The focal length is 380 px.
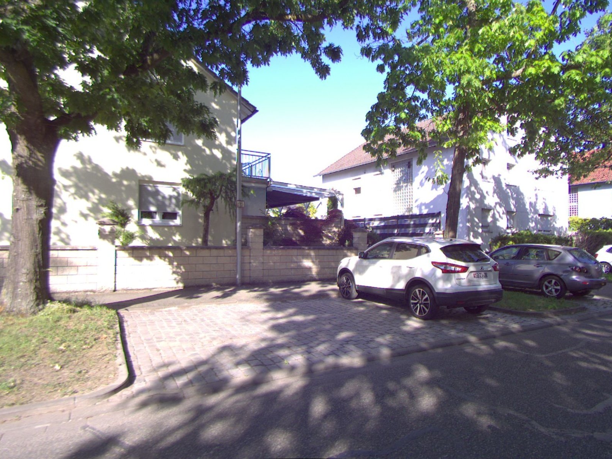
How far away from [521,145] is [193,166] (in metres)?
12.4

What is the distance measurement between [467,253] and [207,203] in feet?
27.9

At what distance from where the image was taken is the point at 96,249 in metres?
9.33

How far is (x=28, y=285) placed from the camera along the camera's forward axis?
5966mm

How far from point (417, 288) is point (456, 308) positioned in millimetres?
1352

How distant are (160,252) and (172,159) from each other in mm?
4114

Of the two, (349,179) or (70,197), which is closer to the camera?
(70,197)

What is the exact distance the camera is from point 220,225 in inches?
542

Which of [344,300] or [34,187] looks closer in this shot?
[34,187]

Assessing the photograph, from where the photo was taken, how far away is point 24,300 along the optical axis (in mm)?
5902

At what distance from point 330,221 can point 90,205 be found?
901 cm

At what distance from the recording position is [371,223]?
19.7 meters

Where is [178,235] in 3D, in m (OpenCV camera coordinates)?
(-4.43, 0.20, 13.04)

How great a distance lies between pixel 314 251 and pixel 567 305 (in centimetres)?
700

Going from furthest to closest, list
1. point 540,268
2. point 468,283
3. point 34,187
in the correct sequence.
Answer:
point 540,268
point 468,283
point 34,187

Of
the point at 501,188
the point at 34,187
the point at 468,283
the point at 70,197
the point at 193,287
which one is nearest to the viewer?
the point at 34,187

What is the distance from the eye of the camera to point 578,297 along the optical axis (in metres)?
10.2

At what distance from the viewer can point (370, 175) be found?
89.0 ft

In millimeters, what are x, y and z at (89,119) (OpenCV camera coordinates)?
(-3984, -1941, 6950)

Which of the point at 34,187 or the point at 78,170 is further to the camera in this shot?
the point at 78,170

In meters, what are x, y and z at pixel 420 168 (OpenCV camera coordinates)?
(7.05, -3.61, 23.29)

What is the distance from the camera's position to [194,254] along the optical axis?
1060 centimetres

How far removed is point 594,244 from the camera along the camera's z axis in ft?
72.5
